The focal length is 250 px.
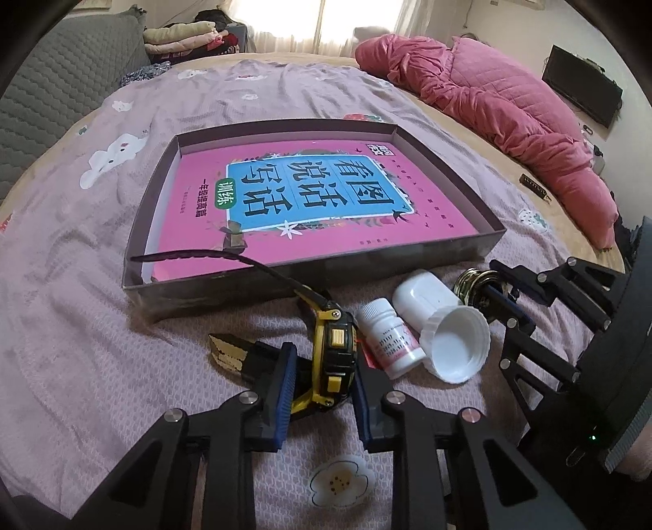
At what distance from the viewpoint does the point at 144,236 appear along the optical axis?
14.6 cm

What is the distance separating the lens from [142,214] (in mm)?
148

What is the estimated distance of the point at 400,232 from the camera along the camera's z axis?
201 millimetres

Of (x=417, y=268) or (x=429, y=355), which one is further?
(x=417, y=268)

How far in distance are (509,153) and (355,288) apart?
740mm

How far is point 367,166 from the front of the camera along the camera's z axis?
0.853ft

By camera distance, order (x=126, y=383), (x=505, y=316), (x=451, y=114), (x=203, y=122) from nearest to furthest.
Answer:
(x=126, y=383), (x=505, y=316), (x=203, y=122), (x=451, y=114)

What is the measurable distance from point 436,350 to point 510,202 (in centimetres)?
32.4

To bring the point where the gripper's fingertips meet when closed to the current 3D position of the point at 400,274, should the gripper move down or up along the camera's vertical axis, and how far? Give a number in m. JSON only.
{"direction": "up", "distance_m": 0.043}

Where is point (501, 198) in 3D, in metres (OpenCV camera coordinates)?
(0.273, -0.133, 0.295)

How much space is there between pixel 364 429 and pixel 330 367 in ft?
0.098

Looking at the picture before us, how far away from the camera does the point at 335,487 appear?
9.9 centimetres

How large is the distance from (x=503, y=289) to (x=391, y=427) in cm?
15.4

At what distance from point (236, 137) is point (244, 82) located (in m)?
0.392

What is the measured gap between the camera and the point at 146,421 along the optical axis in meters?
0.100

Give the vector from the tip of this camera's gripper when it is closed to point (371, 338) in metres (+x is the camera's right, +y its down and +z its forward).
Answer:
(0.028, -0.004, 0.014)

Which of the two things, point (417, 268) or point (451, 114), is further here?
point (451, 114)

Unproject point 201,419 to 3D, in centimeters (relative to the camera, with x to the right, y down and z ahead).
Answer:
(-3.8, 4.2, 6.4)

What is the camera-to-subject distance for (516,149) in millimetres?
476

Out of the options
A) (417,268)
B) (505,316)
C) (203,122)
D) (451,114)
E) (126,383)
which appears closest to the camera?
(126,383)

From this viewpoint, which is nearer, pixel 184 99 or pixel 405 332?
pixel 405 332

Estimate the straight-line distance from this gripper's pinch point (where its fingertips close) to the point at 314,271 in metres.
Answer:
0.045

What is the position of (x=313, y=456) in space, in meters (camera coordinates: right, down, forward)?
(-0.005, 0.089, 0.109)

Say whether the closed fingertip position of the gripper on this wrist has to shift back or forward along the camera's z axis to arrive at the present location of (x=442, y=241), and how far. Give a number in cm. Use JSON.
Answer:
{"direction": "forward", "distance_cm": 2.7}

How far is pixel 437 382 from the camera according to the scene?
141 millimetres

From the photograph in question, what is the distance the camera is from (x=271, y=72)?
52.0 centimetres

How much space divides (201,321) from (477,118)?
2.804 ft
